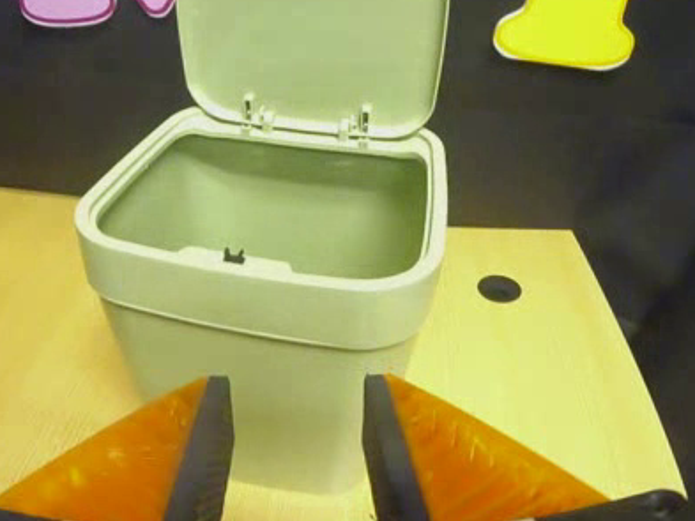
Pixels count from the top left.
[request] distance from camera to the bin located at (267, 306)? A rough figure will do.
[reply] 27 centimeters.
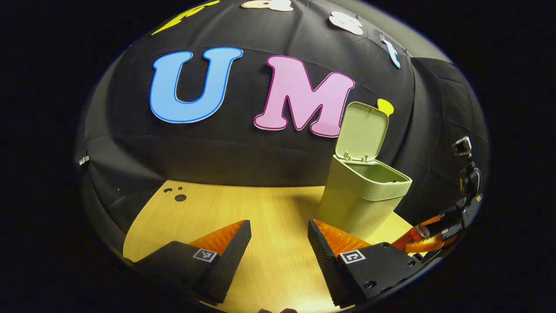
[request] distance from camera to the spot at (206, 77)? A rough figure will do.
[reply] 31 centimeters.
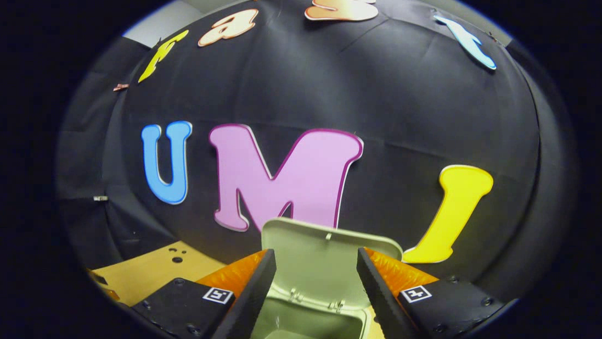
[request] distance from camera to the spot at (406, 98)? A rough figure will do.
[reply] 26 centimeters.
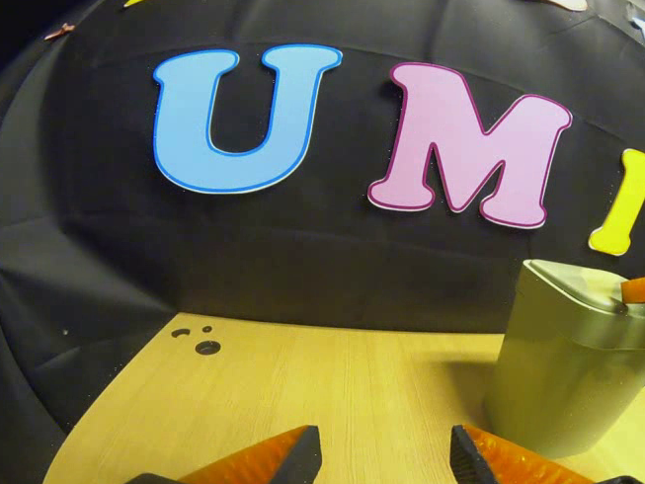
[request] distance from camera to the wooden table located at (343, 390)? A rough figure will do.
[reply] 46 centimeters.
